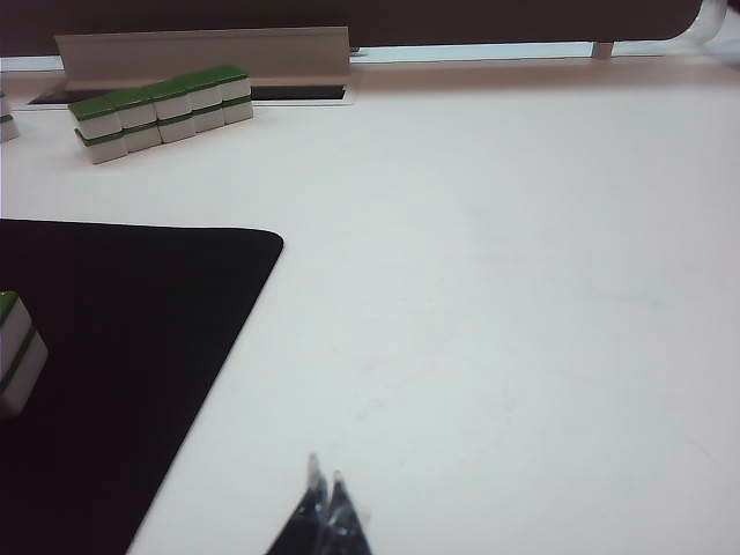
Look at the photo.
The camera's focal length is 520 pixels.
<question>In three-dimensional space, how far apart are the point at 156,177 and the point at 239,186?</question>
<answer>Somewhere around 79 millimeters.</answer>
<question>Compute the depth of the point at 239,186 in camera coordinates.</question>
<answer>Maybe 434 millimeters.</answer>
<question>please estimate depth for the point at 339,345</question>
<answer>283 millimeters or so.</answer>
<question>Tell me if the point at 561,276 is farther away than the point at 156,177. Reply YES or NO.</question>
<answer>NO</answer>
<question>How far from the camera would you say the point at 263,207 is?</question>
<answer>I'd say 406 millimeters.</answer>
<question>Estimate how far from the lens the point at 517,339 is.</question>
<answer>Somewhere near 281 millimeters.</answer>
